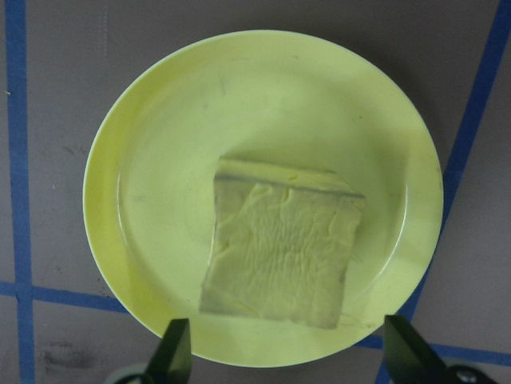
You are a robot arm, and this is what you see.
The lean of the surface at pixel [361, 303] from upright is 58 degrees.
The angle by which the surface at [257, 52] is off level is 41 degrees.
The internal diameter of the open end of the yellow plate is 0.178 metres.
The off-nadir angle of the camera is 18 degrees.
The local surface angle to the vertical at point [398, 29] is 90 degrees.
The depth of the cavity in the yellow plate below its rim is 0.017 metres.
